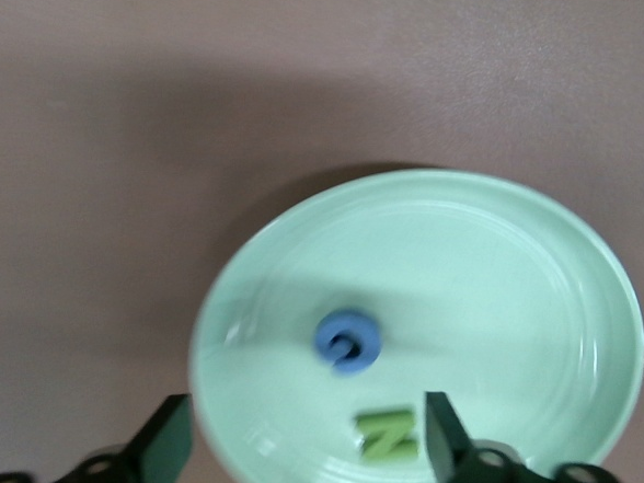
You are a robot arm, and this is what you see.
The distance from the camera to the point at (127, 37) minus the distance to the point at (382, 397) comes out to -4.7 cm.
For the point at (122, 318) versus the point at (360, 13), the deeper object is the point at (122, 318).
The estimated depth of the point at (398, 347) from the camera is 20.6 cm.
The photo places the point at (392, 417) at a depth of 21.6 cm.
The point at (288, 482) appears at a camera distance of 22.2 cm.
